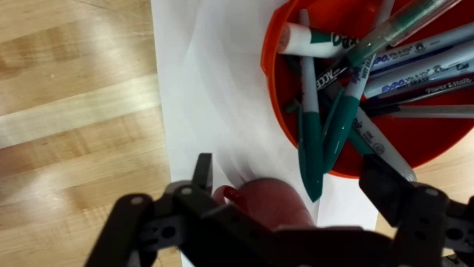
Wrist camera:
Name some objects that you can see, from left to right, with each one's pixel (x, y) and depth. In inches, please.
white paper sheet: [215, 99], 9.2 in
red mug: [273, 203], 9.0 in
black pen: [407, 95], 6.9 in
red plastic bowl: [419, 141], 7.1 in

